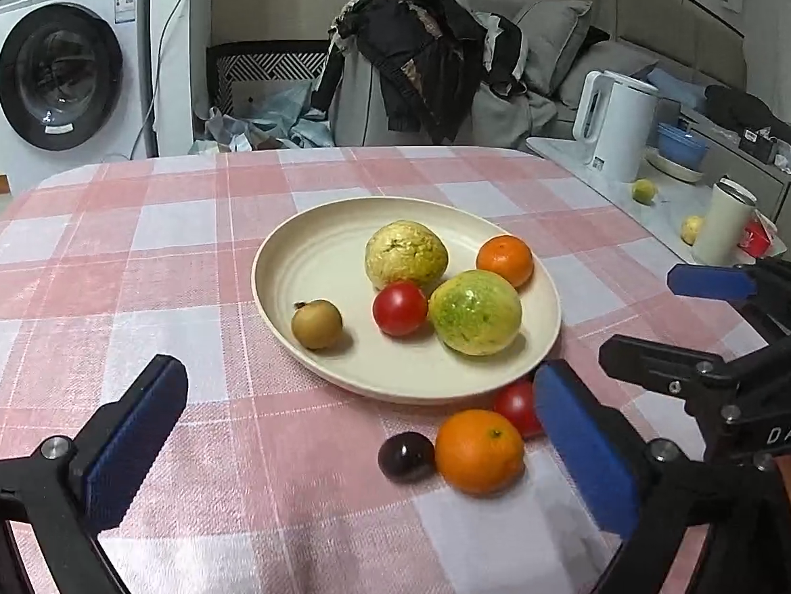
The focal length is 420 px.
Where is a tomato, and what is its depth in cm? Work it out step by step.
Pixel: (398, 310)
Edge pixels: (376, 323), (423, 294)
Size in pixels = √((423 − 376)² + (323 − 294)²) = 55 px
Real size ≈ 3.2 cm
Depth = focal length × real size / size in pixels = 420 × 3.2 / 55 = 24.4 cm
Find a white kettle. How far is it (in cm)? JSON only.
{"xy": [616, 108], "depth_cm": 72.7}
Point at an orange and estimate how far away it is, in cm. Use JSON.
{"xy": [478, 445], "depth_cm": 15.5}
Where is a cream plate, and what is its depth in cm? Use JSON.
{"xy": [312, 258], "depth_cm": 30.2}
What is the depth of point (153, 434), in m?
0.084
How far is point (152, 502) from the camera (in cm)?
14.3
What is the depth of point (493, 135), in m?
1.179
